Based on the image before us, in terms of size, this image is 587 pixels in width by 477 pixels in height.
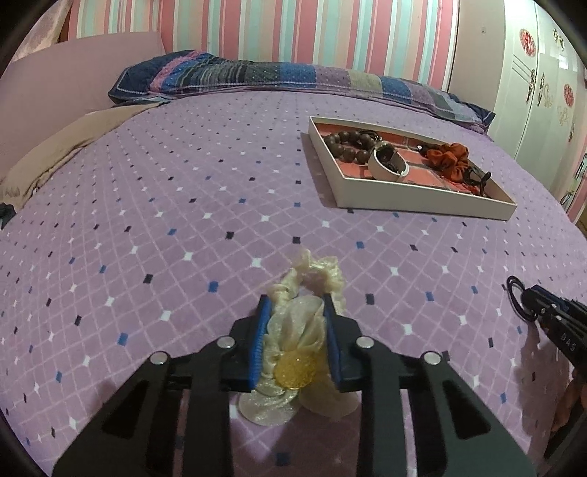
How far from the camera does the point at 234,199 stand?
0.718ft

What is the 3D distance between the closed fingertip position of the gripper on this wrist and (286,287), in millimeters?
9

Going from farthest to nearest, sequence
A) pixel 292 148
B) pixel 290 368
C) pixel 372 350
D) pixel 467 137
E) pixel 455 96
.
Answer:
pixel 455 96 → pixel 467 137 → pixel 292 148 → pixel 290 368 → pixel 372 350

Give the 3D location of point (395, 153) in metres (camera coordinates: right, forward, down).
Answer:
(0.148, 0.286, -0.126)

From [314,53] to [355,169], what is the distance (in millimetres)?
1517

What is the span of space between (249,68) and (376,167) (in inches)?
38.56

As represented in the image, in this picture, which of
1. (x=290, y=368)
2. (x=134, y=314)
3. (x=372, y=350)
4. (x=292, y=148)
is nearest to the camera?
(x=372, y=350)

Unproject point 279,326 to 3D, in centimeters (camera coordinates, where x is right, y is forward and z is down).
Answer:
(-0.7, 10.4, 4.2)

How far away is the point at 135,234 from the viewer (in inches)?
6.78

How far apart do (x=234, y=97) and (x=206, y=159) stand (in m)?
0.61

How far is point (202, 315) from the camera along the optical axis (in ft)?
0.42

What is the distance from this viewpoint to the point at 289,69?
2.713 ft

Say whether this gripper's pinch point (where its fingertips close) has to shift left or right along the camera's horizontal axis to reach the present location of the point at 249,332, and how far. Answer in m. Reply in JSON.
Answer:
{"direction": "left", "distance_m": 0.018}

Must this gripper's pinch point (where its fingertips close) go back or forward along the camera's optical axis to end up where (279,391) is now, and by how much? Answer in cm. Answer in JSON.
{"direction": "back", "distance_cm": 4.3}

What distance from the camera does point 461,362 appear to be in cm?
10.7

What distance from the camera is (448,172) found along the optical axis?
0.31 m

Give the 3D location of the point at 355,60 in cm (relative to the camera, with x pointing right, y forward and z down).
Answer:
(44.5, 119.7, -129.6)

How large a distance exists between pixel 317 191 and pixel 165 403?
23.0cm

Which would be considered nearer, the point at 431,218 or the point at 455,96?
the point at 431,218

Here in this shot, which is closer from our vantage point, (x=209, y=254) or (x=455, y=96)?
(x=209, y=254)

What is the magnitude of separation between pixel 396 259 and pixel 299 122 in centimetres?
39.1

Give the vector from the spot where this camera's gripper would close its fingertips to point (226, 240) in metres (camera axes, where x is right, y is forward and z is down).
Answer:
(-0.053, 0.046, -0.035)

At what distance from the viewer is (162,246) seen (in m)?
0.17

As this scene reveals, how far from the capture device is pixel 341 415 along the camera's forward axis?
0.277 feet

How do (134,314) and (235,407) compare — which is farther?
(134,314)

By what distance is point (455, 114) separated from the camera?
0.90m

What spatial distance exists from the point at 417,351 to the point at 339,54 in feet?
5.80
